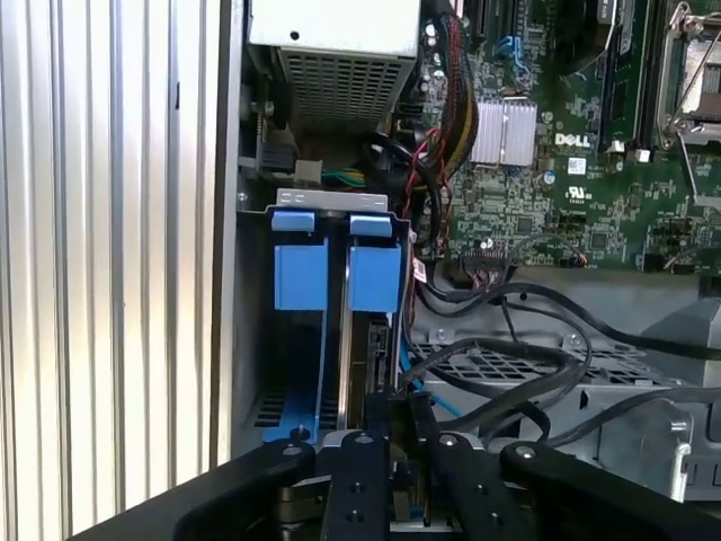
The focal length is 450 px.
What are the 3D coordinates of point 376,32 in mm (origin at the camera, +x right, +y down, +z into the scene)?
(6, -90, 163)

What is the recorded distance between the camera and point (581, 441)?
252 mm

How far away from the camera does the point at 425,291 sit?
12.82 inches

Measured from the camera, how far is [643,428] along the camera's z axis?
219mm

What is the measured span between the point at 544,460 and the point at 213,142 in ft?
1.018

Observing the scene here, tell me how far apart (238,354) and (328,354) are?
5.1 centimetres

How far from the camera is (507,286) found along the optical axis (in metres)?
0.321

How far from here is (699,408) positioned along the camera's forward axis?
0.258 metres

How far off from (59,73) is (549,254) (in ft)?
1.221

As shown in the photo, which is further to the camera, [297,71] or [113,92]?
[113,92]

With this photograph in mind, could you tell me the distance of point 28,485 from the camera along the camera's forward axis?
336 millimetres

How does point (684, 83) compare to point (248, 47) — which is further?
point (684, 83)

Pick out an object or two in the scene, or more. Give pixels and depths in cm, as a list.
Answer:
- motherboard (563, 169): 31.8 cm
- disk (374, 278): 18.1 cm

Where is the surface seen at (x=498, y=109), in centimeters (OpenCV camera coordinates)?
(9.5, -11.4, 30.5)

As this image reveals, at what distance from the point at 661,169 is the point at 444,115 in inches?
7.48

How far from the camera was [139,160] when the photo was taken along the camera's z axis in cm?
32.4

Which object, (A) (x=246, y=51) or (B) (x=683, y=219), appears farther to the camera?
(B) (x=683, y=219)

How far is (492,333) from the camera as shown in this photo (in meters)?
0.334
